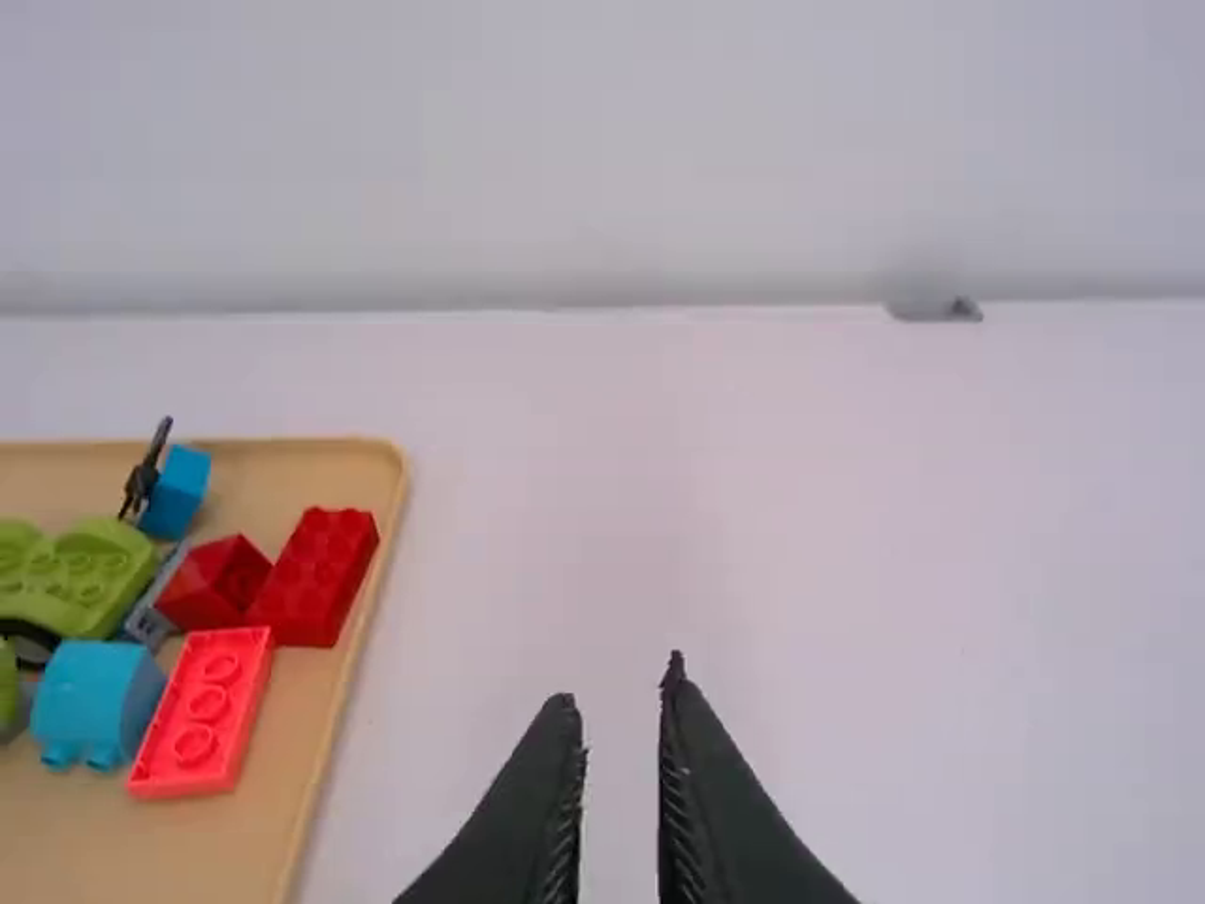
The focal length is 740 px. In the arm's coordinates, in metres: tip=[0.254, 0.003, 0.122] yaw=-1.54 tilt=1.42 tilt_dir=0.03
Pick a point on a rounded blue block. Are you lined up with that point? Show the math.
Rounded blue block: pixel (85, 705)
Spot straight below the gripper: below the image
Offset right in the image ≈ -0.185 m
Offset up in the image ≈ 0.099 m
Image right, in the arm's axes = (cos(yaw), sin(yaw)) = (cos(-1.54), sin(-1.54)) = (0.031, -1.000)
Image up, in the arm's axes = (-sin(yaw), cos(yaw)) = (1.000, 0.031)
Move = offset right · image right + offset up · image up = -0.185 · (0.031, -1.000) + 0.099 · (1.000, 0.031) = (0.093, 0.188) m
Target = tip + move = (0.254, 0.003) + (0.093, 0.188) = (0.347, 0.191) m
Length of the move = √(0.093² + 0.188²) = 0.210 m
Lined up (within 0.02 m)? 0.210 ≥ 0.02, so no
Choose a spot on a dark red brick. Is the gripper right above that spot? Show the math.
Dark red brick: pixel (317, 575)
Spot straight below the gripper: below the image
Offset right in the image ≈ -0.127 m
Offset up in the image ≈ 0.163 m
Image right, in the arm's axes = (cos(yaw), sin(yaw)) = (cos(-1.54), sin(-1.54)) = (0.031, -1.000)
Image up, in the arm's axes = (-sin(yaw), cos(yaw)) = (1.000, 0.031)
Move = offset right · image right + offset up · image up = -0.127 · (0.031, -1.000) + 0.163 · (1.000, 0.031) = (0.159, 0.132) m
Target = tip + move = (0.254, 0.003) + (0.159, 0.132) = (0.413, 0.135) m
Length of the move = √(0.159² + 0.132²) = 0.207 m
Lined up (within 0.02 m)? 0.207 ≥ 0.02, so no
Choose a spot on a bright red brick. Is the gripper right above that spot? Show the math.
Bright red brick: pixel (202, 712)
Spot straight below the gripper: below the image
Offset right in the image ≈ -0.151 m
Offset up in the image ≈ 0.104 m
Image right, in the arm's axes = (cos(yaw), sin(yaw)) = (cos(-1.54), sin(-1.54)) = (0.031, -1.000)
Image up, in the arm's axes = (-sin(yaw), cos(yaw)) = (1.000, 0.031)
Move = offset right · image right + offset up · image up = -0.151 · (0.031, -1.000) + 0.104 · (1.000, 0.031) = (0.099, 0.154) m
Target = tip + move = (0.254, 0.003) + (0.099, 0.154) = (0.353, 0.157) m
Length of the move = √(0.099² + 0.154²) = 0.183 m
Lined up (within 0.02 m)? 0.183 ≥ 0.02, so no
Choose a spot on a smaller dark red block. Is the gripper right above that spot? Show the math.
Smaller dark red block: pixel (213, 579)
Spot straight below the gripper: below the image
Offset right in the image ≈ -0.163 m
Offset up in the image ≈ 0.153 m
Image right, in the arm's axes = (cos(yaw), sin(yaw)) = (cos(-1.54), sin(-1.54)) = (0.031, -1.000)
Image up, in the arm's axes = (-sin(yaw), cos(yaw)) = (1.000, 0.031)
Move = offset right · image right + offset up · image up = -0.163 · (0.031, -1.000) + 0.153 · (1.000, 0.031) = (0.148, 0.168) m
Target = tip + move = (0.254, 0.003) + (0.148, 0.168) = (0.402, 0.171) m
Length of the move = √(0.148² + 0.168²) = 0.224 m
Lined up (within 0.02 m)? 0.224 ≥ 0.02, so no
